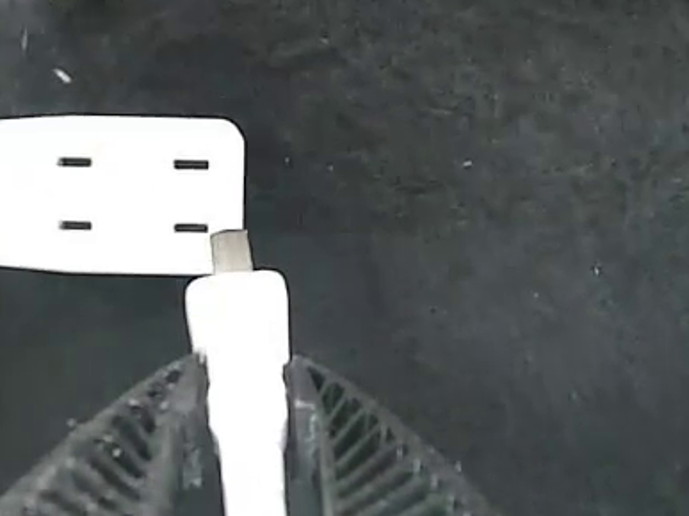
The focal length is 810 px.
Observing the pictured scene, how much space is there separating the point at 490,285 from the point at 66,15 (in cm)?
10.6

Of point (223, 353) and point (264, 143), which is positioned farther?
point (264, 143)

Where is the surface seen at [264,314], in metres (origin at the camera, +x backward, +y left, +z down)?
(-0.131, 0.013, 0.009)

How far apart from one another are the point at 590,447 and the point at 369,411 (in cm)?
8.6

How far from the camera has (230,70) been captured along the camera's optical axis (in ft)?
0.557

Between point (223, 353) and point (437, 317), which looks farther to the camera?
point (437, 317)

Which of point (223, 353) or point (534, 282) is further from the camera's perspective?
point (534, 282)

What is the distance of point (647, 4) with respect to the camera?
179mm

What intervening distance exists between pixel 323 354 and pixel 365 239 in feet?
0.088

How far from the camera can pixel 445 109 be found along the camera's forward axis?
175 millimetres

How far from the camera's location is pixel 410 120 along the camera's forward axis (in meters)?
0.175

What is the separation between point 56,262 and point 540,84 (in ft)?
0.356

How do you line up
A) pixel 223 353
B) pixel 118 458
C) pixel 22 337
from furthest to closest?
pixel 22 337
pixel 223 353
pixel 118 458

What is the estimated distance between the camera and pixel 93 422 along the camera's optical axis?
10.8 cm

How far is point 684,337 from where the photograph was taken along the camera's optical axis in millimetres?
184

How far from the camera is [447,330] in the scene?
17.8cm

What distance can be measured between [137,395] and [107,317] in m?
0.057

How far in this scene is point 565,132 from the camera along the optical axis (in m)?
0.178

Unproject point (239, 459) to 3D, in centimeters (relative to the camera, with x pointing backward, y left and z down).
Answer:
(-12.1, 1.6, 3.1)

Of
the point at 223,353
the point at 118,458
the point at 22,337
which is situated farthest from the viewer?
the point at 22,337

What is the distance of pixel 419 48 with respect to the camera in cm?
17.4

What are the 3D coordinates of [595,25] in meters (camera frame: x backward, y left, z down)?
(-0.178, -0.053, -0.049)
